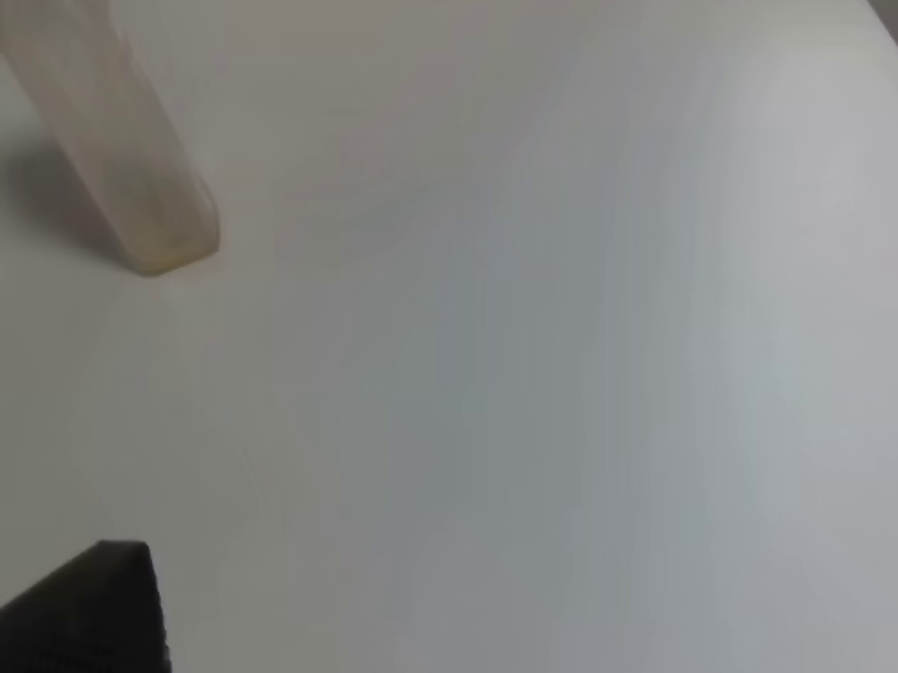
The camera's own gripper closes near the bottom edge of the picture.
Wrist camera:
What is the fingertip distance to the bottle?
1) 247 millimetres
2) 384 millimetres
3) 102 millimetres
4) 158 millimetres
2
